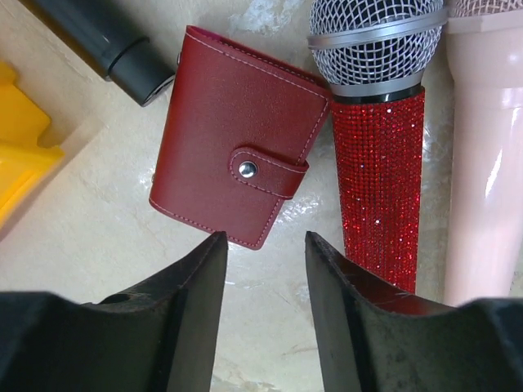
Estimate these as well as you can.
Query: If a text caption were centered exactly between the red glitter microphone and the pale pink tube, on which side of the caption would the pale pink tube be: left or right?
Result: right
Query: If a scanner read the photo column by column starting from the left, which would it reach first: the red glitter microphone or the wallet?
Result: the wallet
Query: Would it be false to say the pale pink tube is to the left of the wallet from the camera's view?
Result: yes
